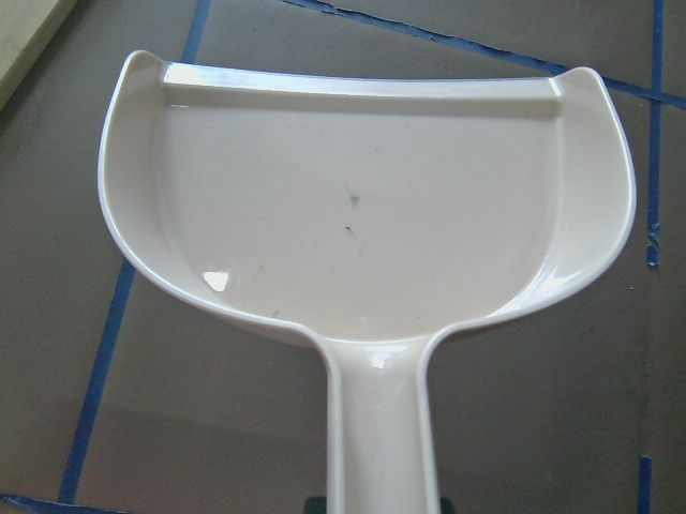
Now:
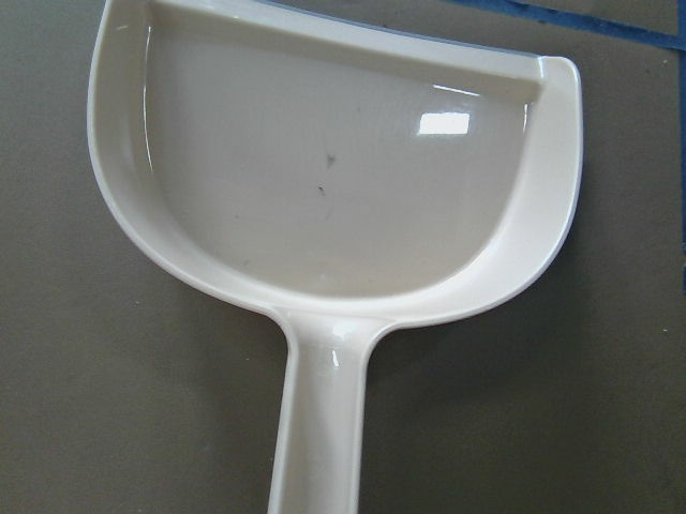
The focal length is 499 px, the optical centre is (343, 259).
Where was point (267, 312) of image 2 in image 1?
moved
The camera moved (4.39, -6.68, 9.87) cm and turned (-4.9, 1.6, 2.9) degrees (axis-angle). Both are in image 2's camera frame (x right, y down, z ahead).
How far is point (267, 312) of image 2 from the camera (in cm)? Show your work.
Same point in image 1: it moved, so can't triangulate
Estimated depth ≈ 23.3 cm
